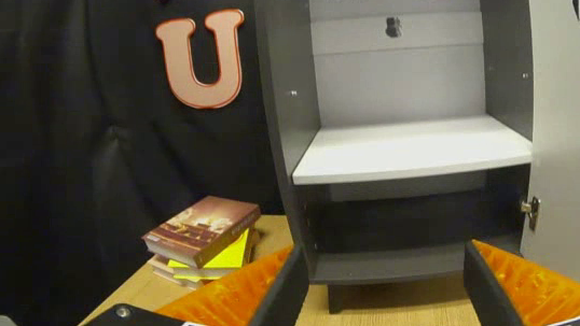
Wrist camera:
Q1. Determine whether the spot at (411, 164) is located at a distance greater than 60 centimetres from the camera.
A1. No

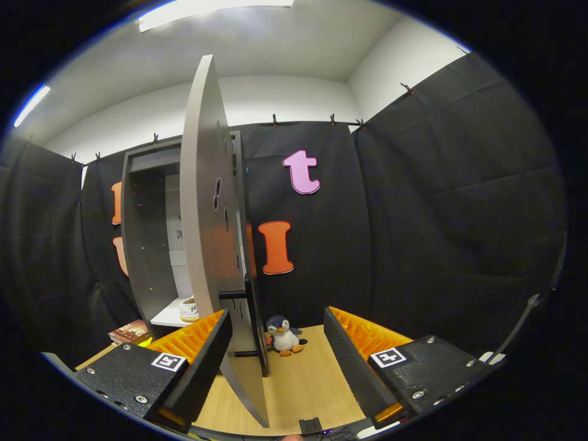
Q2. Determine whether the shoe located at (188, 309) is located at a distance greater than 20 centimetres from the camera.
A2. Yes

